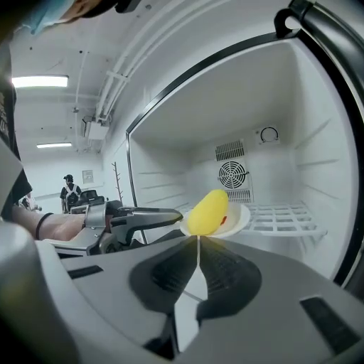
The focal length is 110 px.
the fan grille located at (x=232, y=173) measured width: 83 mm.
the corn located at (x=208, y=211) camera depth: 142 mm.
the fan grille located at (x=232, y=173) distance from viewpoint: 307 mm.
